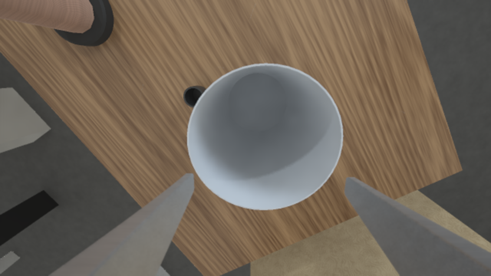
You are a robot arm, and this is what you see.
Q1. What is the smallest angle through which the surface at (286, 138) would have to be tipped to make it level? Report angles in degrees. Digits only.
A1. 87

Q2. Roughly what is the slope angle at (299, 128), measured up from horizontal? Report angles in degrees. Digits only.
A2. 88

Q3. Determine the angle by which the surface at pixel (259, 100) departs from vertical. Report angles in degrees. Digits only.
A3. 90

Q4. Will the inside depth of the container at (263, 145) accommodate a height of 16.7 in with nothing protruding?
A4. No.

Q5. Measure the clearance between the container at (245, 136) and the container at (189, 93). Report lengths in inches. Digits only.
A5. 1.1

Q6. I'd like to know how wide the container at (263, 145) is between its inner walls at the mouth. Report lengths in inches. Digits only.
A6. 4.4

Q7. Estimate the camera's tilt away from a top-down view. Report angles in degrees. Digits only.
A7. 19

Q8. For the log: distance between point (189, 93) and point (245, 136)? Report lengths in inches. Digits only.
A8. 4.4

